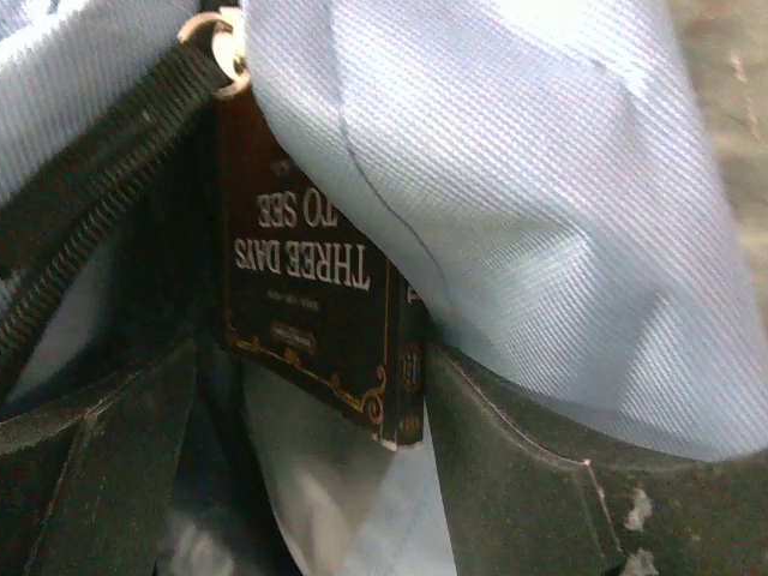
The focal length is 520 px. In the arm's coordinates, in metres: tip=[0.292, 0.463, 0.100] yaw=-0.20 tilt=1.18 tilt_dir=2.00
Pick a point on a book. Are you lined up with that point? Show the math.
Book: at (313, 288)
Where the gripper would land if it went straight down: (307, 351)
Error right in the image ≈ 0.012 m
Error up in the image ≈ 0.019 m
Image right, in the arm's axes = (cos(yaw), sin(yaw)) = (cos(-0.20), sin(-0.20)) = (0.980, -0.199)
Image up, in the arm's axes = (-sin(yaw), cos(yaw)) = (0.199, 0.980)
Move = error right * image right + error up * image up = 0.012 * (0.980, -0.199) + 0.019 * (0.199, 0.980) = (0.016, 0.016) m
Target = tip + move = (0.292, 0.463) + (0.016, 0.016) = (0.308, 0.479) m
Distance to move = sqrt(0.016^2 + 0.016^2) = 0.023 m
Lined up (within 0.02 m)? 0.023 >= 0.02, so no
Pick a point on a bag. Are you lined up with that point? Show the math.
Bag: at (553, 240)
Where the gripper would land if it went straight down: (307, 351)
Error right in the image ≈ 0.075 m
Error up in the image ≈ 0.028 m
Image right, in the arm's axes = (cos(yaw), sin(yaw)) = (cos(-0.20), sin(-0.20)) = (0.980, -0.199)
Image up, in the arm's axes = (-sin(yaw), cos(yaw)) = (0.199, 0.980)
Move = error right * image right + error up * image up = 0.075 * (0.980, -0.199) + 0.028 * (0.199, 0.980) = (0.079, 0.013) m
Target = tip + move = (0.292, 0.463) + (0.079, 0.013) = (0.371, 0.476) m
Distance to move = sqrt(0.079^2 + 0.013^2) = 0.080 m
Lined up (within 0.02 m)? 0.080 >= 0.02, so no
